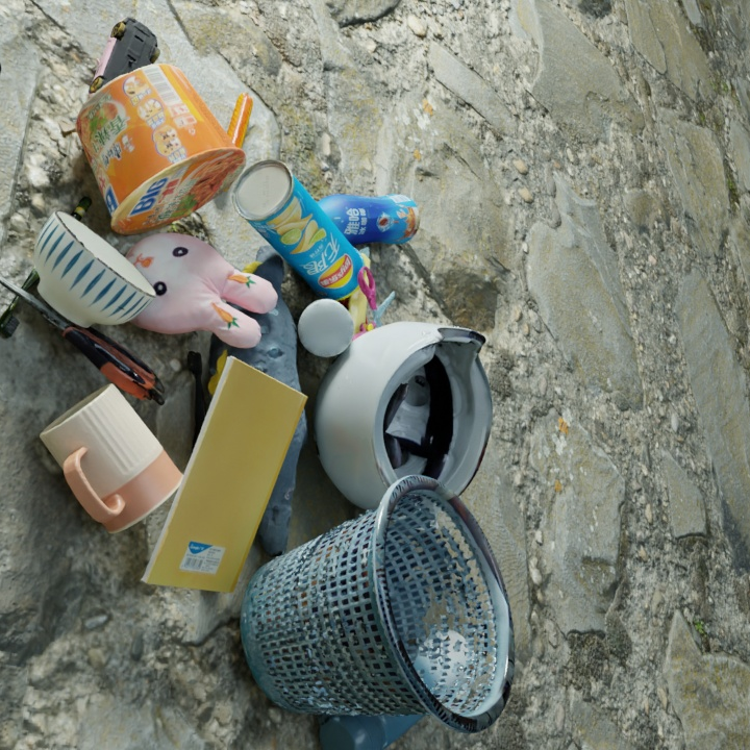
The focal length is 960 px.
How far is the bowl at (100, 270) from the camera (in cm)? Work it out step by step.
Edges: (43, 224), (143, 309)
Actual size parallel to the image plane ≈ 11.8 cm
Size in the image = √((143 - 43)² + (309 - 224)²) = 131 px
Depth = focal length × actual size / size in the image = 960 × 11.8 / 131 = 86.5 cm
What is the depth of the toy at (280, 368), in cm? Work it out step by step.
Edges: (246, 267), (274, 556)
Actual size parallel to the image plane ≈ 30.2 cm
Size in the image = √((274 - 246)² + (556 - 267)²) = 290 px
Depth = focal length × actual size / size in the image = 960 × 30.2 / 290 = 100.0 cm
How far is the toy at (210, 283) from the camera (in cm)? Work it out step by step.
Edges: (130, 262), (276, 291)
Actual size parallel to the image plane ≈ 14.7 cm
Size in the image = √((276 - 130)² + (291 - 262)²) = 149 px
Depth = focal length × actual size / size in the image = 960 × 14.7 / 149 = 94.7 cm
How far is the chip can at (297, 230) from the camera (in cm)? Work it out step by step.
Edges: (243, 170), (349, 296)
Actual size parallel to the image plane ≈ 18.1 cm
Size in the image = √((349 - 243)² + (296 - 170)²) = 165 px
Depth = focal length × actual size / size in the image = 960 × 18.1 / 165 = 105.3 cm
